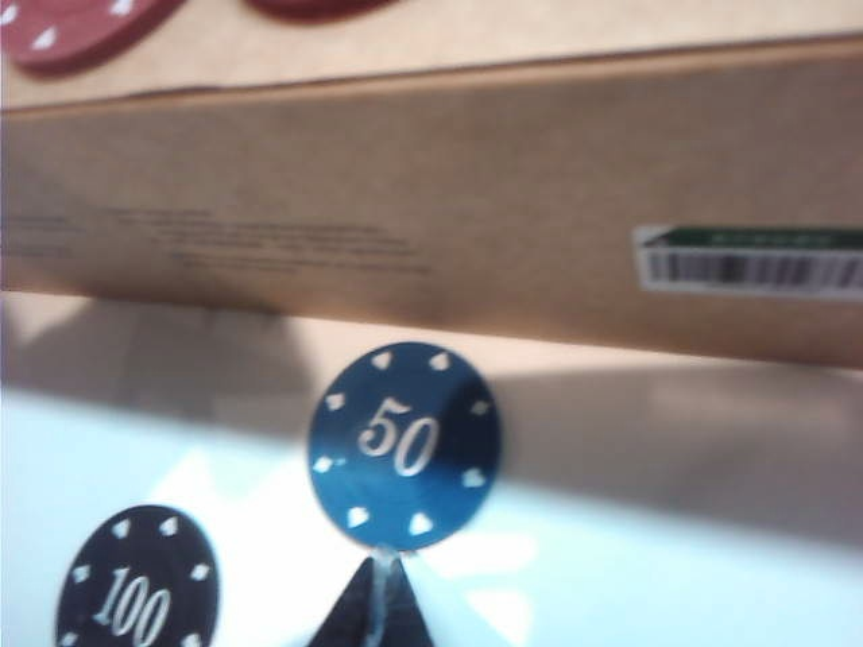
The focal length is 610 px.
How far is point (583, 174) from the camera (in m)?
0.063
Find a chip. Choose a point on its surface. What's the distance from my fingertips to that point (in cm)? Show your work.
Where the fingertips would meet: at (382, 560), depth ≈ 9.6 cm
Chip: at (406, 425), depth ≈ 11.4 cm
Ahead = object depth − fingertip depth = 11.4 − 9.6 = 1.8 cm
Right of the fingertips ≈ 0.3 cm
Down from the fingertips ≈ -1.8 cm
Total distance = √(ahead² + right² + down²) = √(1.8² + 0.3² + (-1.8)²) = 2.6 cm
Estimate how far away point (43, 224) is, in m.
0.115
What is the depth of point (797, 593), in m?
0.086
